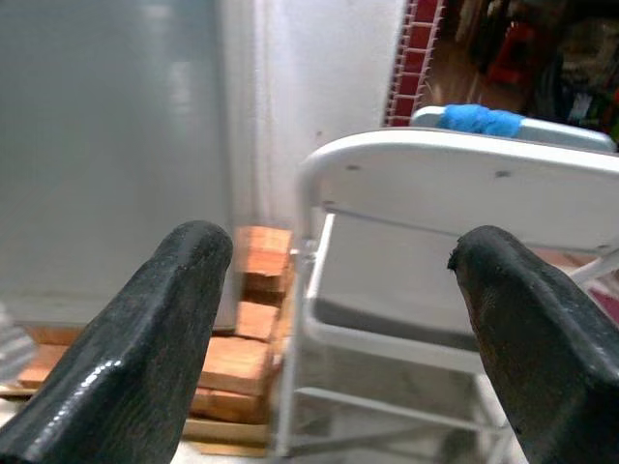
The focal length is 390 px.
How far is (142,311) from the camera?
0.062 meters

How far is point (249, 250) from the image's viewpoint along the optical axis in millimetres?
905

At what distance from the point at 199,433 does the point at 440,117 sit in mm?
780

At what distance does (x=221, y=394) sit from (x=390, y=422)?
0.379 metres

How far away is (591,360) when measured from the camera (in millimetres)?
57

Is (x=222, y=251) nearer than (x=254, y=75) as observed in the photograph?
Yes

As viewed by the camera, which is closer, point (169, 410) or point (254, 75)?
point (169, 410)

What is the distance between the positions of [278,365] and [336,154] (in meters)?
0.602

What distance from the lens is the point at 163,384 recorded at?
64 millimetres

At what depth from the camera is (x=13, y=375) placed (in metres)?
0.970

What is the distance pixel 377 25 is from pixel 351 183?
0.545 meters

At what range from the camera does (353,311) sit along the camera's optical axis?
0.553m

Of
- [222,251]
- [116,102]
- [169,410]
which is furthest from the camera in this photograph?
[116,102]

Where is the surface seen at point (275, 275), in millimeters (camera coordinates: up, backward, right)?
(-109, -878, -73)

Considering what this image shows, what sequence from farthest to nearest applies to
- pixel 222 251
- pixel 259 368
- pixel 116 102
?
pixel 259 368
pixel 116 102
pixel 222 251

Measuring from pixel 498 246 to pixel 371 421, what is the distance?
34.73 inches

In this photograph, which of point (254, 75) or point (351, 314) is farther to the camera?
point (254, 75)

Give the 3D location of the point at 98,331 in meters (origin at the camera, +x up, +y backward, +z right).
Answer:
(-0.016, -0.060, -0.032)

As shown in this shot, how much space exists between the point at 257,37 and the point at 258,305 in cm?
57.5

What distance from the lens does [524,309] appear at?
0.072 m

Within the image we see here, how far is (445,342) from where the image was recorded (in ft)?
1.699

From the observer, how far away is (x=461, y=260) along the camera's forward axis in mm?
99

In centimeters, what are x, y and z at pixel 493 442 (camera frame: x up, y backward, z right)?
(-45.8, -82.1, 39.8)
